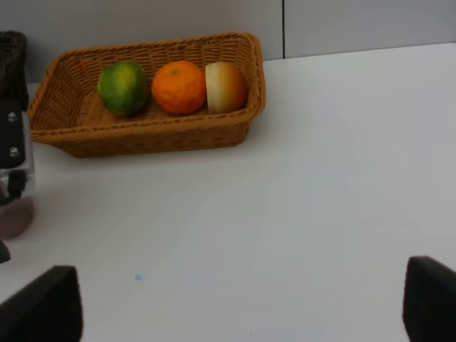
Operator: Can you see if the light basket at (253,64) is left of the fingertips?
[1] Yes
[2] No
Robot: [2]
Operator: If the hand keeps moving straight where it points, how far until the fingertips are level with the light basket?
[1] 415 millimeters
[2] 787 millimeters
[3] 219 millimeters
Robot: [1]
